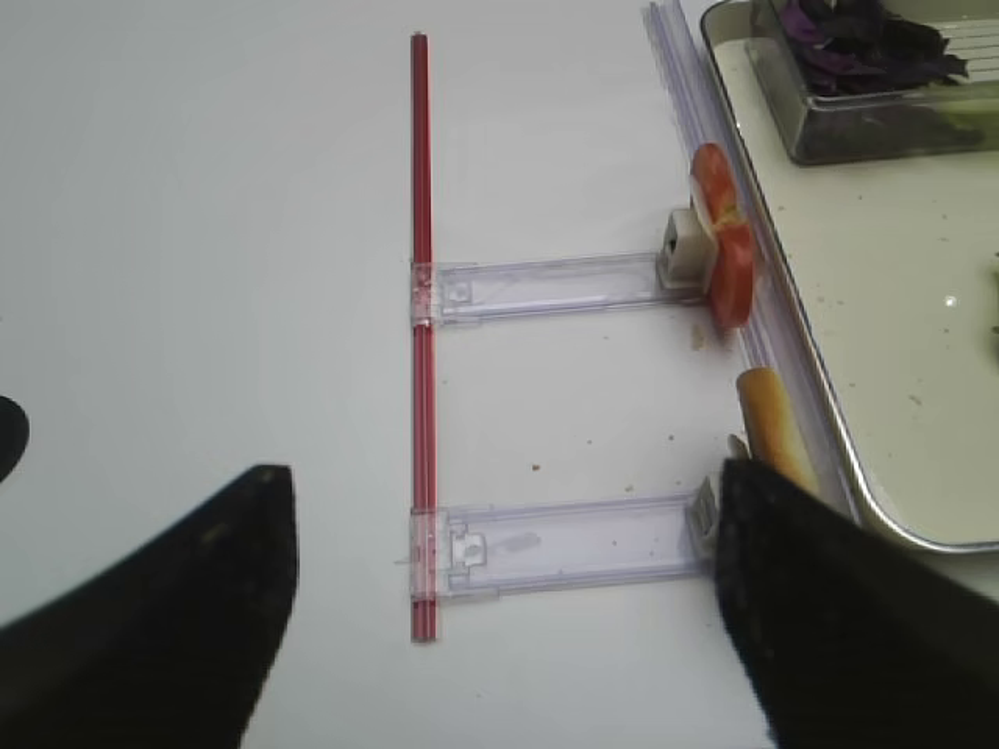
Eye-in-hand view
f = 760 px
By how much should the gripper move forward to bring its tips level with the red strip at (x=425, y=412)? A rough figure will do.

around 23 cm

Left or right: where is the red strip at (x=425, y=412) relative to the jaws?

left

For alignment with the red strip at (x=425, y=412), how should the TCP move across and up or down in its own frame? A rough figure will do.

left by 4 cm and down by 10 cm

